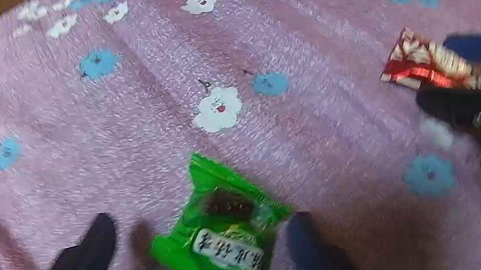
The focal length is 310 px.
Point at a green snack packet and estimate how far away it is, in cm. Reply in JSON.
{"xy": [217, 243], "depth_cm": 10.8}
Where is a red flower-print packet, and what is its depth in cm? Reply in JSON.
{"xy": [419, 61], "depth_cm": 13.5}
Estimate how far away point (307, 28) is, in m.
0.175
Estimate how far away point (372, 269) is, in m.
0.106
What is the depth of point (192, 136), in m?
0.152
